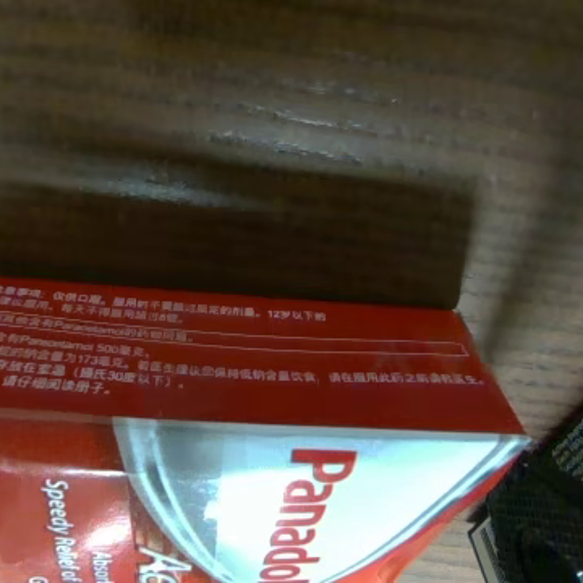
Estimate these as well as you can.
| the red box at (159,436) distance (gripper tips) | 1.4 in |
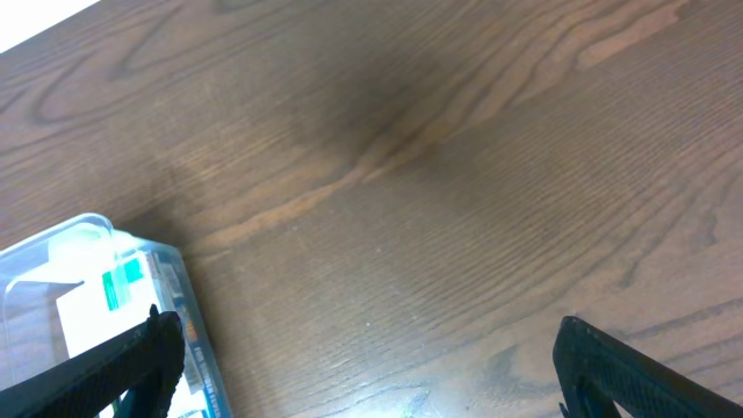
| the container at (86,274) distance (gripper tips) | 12.8 in |
